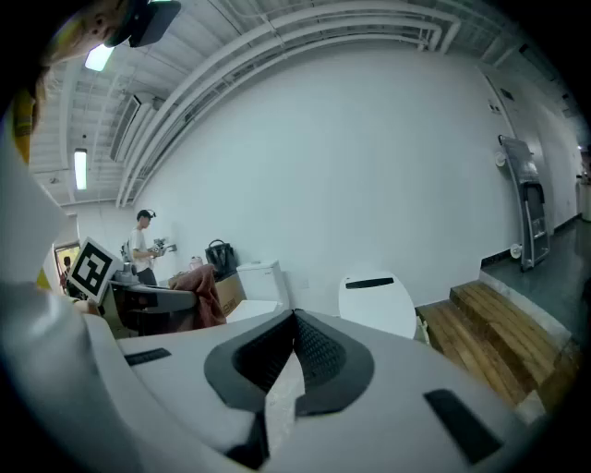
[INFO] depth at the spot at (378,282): 77 cm
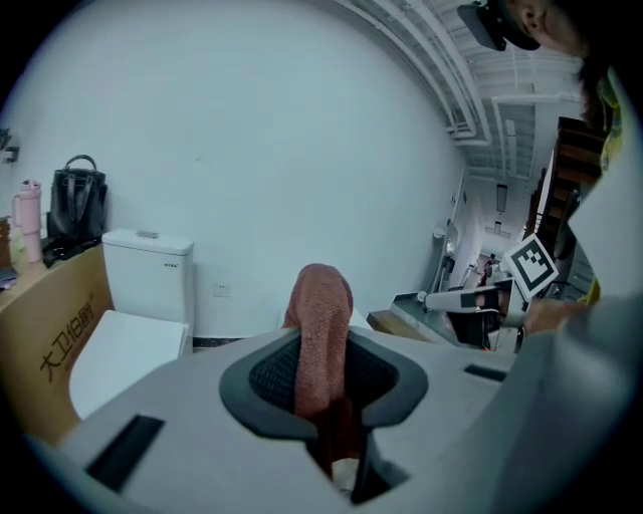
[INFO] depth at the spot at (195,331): 68 cm
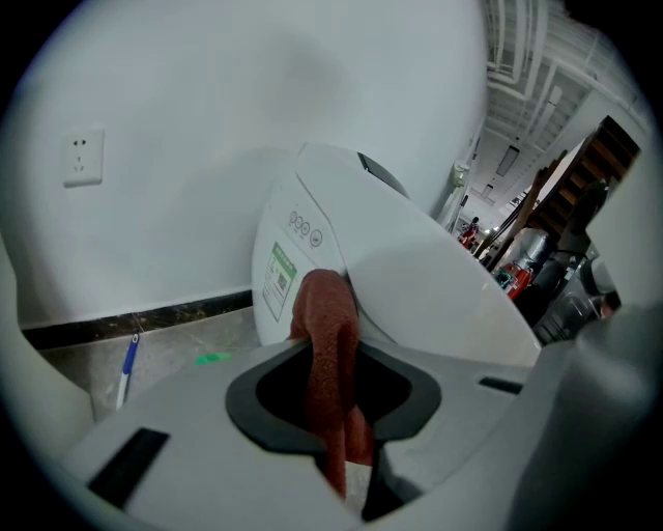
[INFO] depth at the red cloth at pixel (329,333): 9 cm
